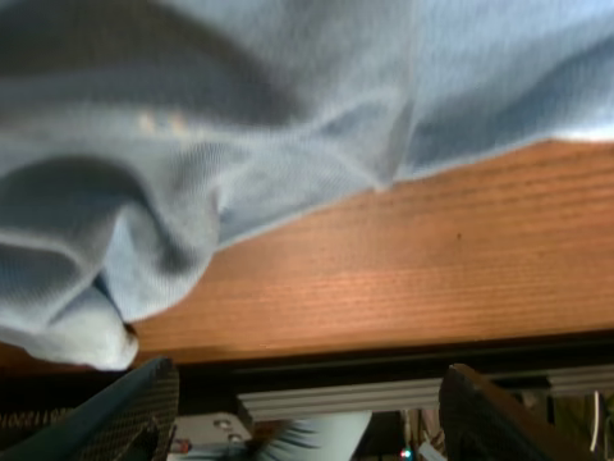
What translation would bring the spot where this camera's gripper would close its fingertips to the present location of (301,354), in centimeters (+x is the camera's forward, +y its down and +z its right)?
(12.9, 3.2, -0.3)

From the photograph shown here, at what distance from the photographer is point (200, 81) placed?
0.254ft

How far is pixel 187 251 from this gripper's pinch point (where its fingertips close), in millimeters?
44

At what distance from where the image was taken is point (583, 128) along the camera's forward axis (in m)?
0.090

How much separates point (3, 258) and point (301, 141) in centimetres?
6.8

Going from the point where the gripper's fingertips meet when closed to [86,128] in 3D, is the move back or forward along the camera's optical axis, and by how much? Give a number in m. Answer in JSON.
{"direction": "back", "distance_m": 0.019}

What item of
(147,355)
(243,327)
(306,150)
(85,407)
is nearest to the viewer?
(85,407)

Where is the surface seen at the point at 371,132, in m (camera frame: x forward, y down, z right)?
(0.091, -0.022, 0.014)

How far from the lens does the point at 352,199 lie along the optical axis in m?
0.127

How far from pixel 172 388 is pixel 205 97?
6.3cm

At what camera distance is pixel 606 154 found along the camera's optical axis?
116 millimetres

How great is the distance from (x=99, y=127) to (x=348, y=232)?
0.084 m

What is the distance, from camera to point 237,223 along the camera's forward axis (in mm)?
114

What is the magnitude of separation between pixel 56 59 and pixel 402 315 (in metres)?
0.165

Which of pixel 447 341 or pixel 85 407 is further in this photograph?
pixel 447 341

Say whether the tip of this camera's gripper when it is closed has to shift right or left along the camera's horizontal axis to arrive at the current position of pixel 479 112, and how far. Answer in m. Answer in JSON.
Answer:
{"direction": "right", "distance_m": 0.039}

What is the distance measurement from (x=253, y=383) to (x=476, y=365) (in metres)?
0.121

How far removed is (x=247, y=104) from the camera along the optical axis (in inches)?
3.14

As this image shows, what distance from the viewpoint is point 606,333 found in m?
0.226

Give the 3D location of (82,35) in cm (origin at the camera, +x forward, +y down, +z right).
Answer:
(7.4, -3.5, -4.0)

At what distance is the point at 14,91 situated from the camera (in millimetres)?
72

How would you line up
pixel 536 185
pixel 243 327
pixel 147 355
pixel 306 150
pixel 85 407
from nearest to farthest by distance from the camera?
pixel 85 407
pixel 306 150
pixel 536 185
pixel 243 327
pixel 147 355

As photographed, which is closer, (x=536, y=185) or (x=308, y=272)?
(x=536, y=185)

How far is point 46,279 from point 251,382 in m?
0.157

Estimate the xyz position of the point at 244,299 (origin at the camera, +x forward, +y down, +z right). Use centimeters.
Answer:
(17.3, 2.8, -2.6)

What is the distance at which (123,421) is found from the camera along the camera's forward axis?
0.070 metres

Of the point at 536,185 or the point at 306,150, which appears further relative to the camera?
the point at 536,185
